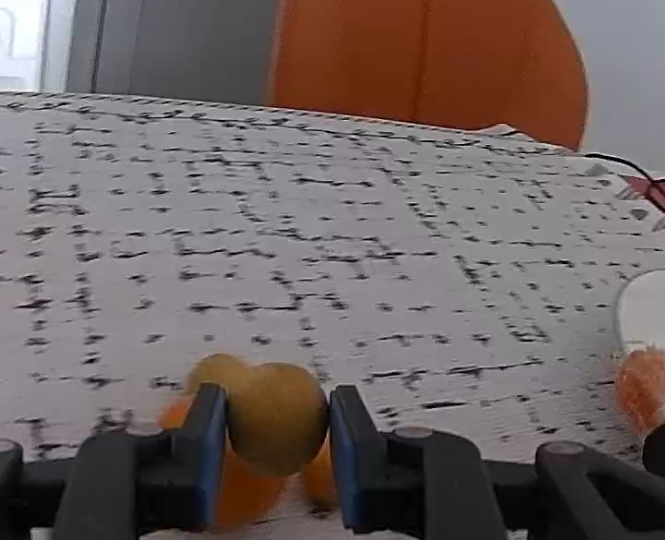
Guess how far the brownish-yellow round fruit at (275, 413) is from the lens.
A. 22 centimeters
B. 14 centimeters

B.

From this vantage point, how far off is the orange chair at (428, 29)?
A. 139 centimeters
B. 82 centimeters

B.

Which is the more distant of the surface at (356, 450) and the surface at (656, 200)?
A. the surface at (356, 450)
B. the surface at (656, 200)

B.

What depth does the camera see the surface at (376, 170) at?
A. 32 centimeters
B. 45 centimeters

B.

